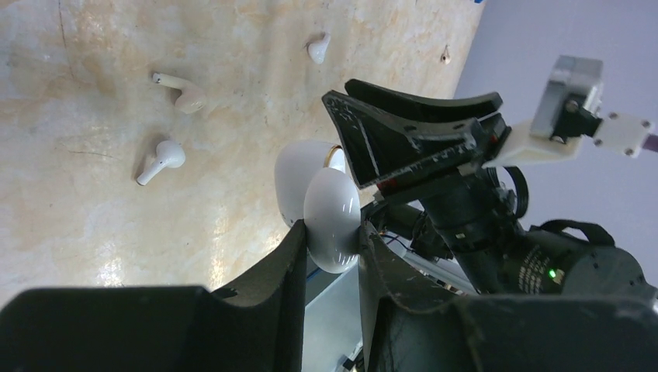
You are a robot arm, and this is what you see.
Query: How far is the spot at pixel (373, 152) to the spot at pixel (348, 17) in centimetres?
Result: My estimate is 14.7 centimeters.
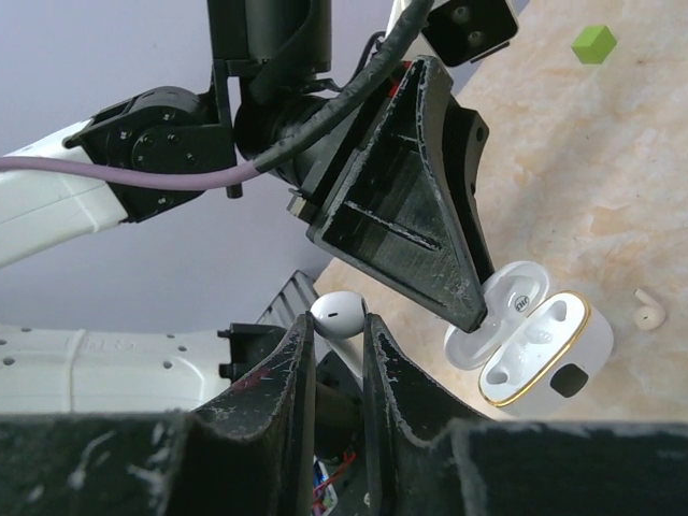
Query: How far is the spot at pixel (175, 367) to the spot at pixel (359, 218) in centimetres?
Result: My estimate is 21.7 centimeters.
